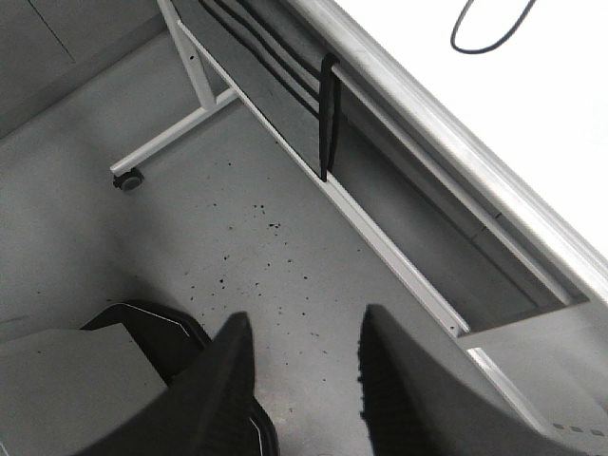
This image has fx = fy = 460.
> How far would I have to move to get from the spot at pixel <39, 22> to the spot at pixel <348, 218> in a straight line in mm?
about 832 millimetres
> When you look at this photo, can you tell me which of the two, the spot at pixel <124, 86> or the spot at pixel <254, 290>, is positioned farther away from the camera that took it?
the spot at pixel <124, 86>
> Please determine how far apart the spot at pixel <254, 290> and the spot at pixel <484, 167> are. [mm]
about 854 millimetres
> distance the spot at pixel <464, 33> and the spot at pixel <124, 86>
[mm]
about 1191 millimetres
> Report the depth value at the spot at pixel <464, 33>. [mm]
about 272 millimetres
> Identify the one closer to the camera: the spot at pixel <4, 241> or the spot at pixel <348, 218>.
the spot at pixel <348, 218>
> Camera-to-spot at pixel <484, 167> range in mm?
about 288 millimetres
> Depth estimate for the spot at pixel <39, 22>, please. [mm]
about 1021 millimetres
